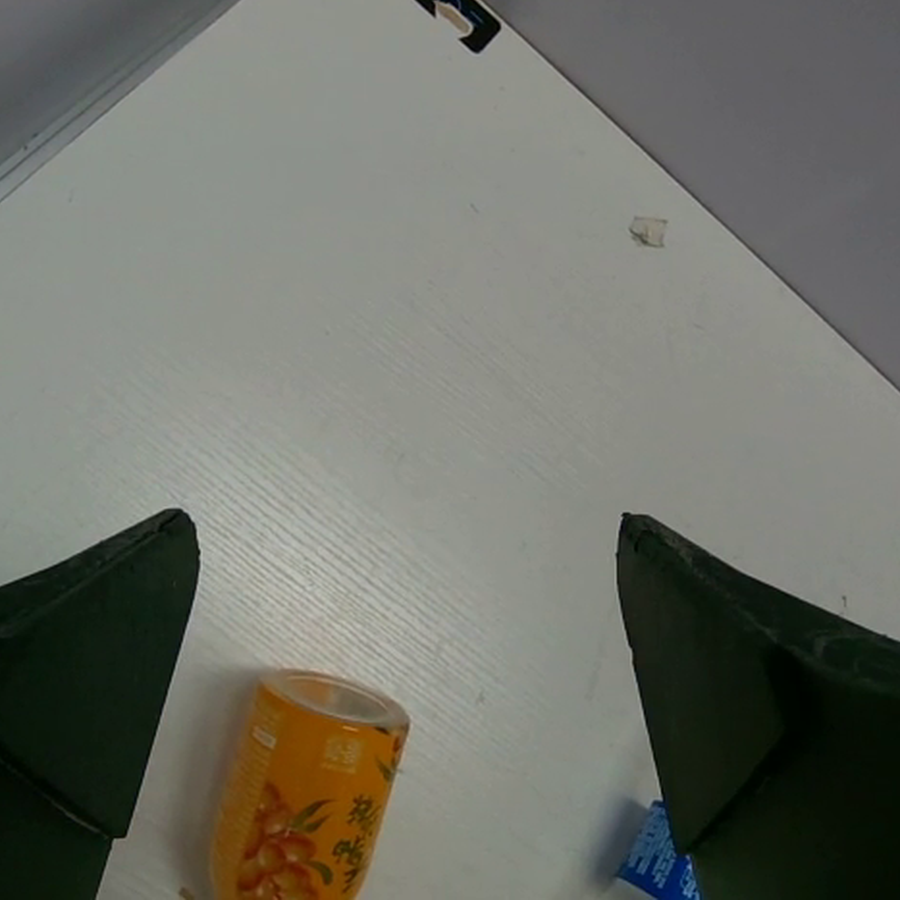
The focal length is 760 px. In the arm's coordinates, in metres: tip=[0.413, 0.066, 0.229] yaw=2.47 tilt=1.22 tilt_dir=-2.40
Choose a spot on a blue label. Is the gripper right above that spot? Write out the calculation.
Blue label: pixel (652, 866)
Spot straight below the gripper: (226, 612)
Error right in the image ≈ 0.195 m
Error up in the image ≈ -0.110 m
Image right, in the arm's axes = (cos(yaw), sin(yaw)) = (cos(2.47), sin(2.47)) = (-0.783, 0.622)
Image up, in the arm's axes = (-sin(yaw), cos(yaw)) = (-0.622, -0.783)
Move = error right × image right + error up × image up = 0.195 × (-0.783, 0.622) + (-0.110) × (-0.622, -0.783) = (-0.084, 0.207) m
New position = tip + move = (0.413, 0.066) + (-0.084, 0.207) = (0.329, 0.273) m
Distance to move = √((-0.084)² + 0.207²) = 0.223 m
Lined up (within 0.02 m)? 0.223 ≥ 0.02, so no
